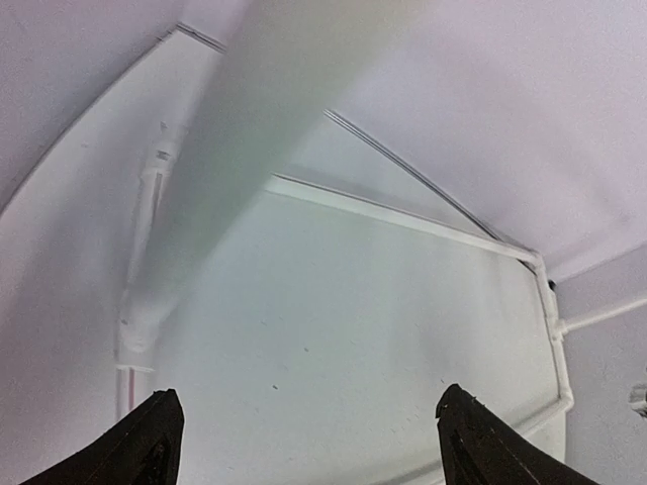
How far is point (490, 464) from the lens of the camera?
0.065 meters

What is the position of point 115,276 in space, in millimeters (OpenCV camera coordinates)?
(-182, 37, 277)

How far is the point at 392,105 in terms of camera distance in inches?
22.10

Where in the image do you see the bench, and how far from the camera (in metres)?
(335, 323), 0.387 metres

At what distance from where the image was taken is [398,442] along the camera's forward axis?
0.360m

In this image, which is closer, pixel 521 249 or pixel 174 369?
pixel 174 369

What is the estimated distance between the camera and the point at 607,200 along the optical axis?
585 mm

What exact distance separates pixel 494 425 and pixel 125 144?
0.397 metres

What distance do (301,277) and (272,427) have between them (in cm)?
16.9

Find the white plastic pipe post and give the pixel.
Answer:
(218,162)

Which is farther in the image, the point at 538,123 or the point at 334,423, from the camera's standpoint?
the point at 538,123

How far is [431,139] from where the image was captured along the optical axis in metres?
0.600

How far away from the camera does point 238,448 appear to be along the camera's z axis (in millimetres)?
270

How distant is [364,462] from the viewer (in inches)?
12.83

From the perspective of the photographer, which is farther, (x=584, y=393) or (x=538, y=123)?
(x=584, y=393)

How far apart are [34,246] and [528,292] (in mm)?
901

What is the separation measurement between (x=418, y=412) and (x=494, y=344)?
0.813 ft

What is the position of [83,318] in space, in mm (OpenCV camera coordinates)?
(-200, 71, 246)

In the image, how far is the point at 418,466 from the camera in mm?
358
